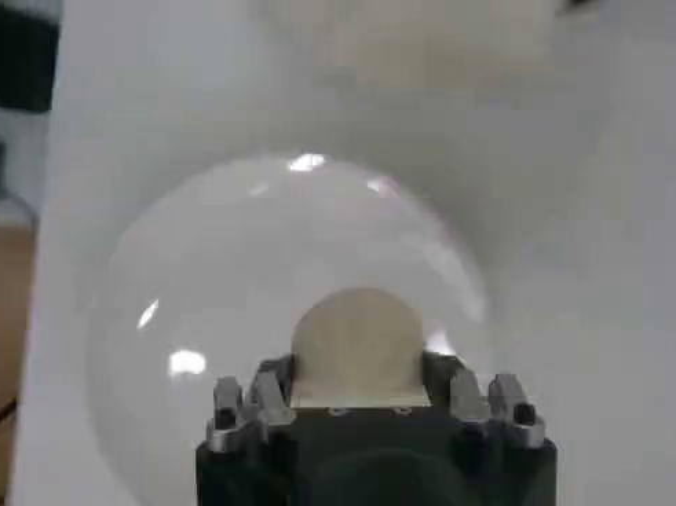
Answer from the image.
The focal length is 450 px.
From this vantage point, how far off is the surface at (288, 28)? A rough figure will do.
=> 36 cm
The surface at (338, 272) from the surface at (119, 47), distance? A rough figure will do.
=> 24 cm
Need depth of the surface at (119, 47) from the camera. A rough figure will do.
=> 35 cm
From this vantage point, how far off is the surface at (428, 266)? A rough figure will do.
=> 36 cm
Estimate how far from the lens the surface at (47, 421) is. A rough figure will do.
=> 35 cm
